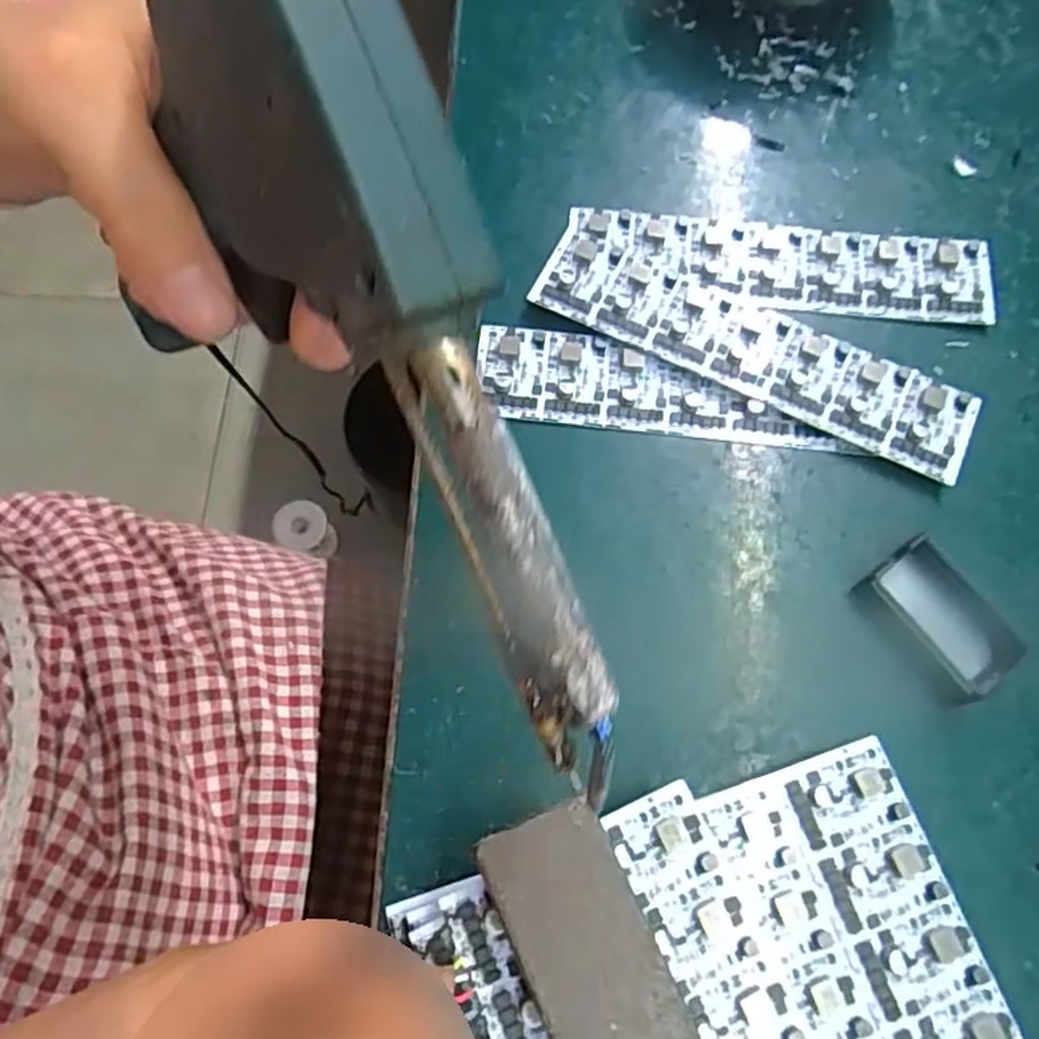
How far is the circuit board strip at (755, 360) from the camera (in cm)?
31.2
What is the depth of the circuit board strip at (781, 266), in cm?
32.8
